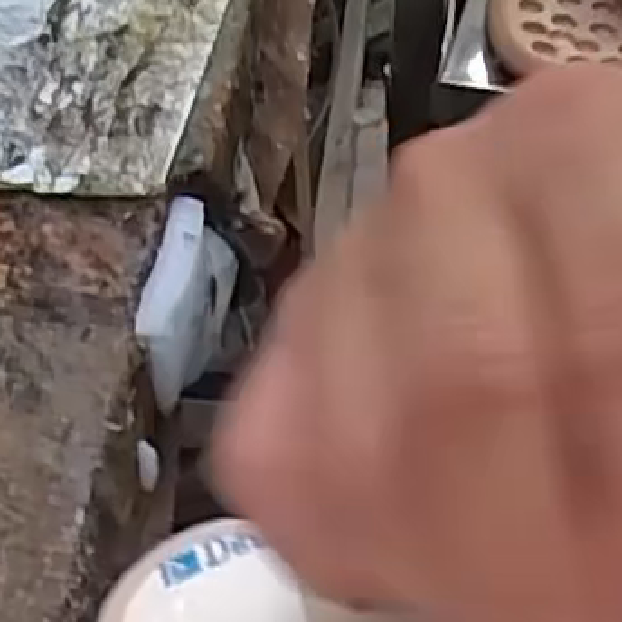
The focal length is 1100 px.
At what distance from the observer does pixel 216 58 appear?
56.8cm

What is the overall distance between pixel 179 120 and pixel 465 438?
435 mm

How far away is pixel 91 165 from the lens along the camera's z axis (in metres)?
0.52

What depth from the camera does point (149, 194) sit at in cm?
51.1

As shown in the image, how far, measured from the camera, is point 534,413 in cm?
12.4

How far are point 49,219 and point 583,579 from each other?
426mm

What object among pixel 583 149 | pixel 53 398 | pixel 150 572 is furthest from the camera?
pixel 53 398

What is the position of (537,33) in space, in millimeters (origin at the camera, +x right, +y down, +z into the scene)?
(102, -126, 500)

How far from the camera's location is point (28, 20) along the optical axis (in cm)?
60.3

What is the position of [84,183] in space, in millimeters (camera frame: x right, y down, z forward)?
(-109, -61, 516)

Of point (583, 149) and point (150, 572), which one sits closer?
point (583, 149)

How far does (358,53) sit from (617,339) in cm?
143.5

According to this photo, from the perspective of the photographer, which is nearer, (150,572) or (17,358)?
(150,572)

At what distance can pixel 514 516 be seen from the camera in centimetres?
12.3

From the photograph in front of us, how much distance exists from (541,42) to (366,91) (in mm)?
1085

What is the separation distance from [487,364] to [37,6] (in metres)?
0.55

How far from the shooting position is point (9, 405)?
0.45 meters

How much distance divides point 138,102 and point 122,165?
48 millimetres

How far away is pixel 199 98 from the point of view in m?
0.55

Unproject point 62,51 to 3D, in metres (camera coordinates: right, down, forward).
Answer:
(-0.135, -0.141, 0.583)

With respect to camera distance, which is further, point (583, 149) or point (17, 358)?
point (17, 358)

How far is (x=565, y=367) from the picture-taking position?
0.406ft

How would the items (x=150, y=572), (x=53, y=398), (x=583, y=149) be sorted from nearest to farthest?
(x=583, y=149) < (x=150, y=572) < (x=53, y=398)
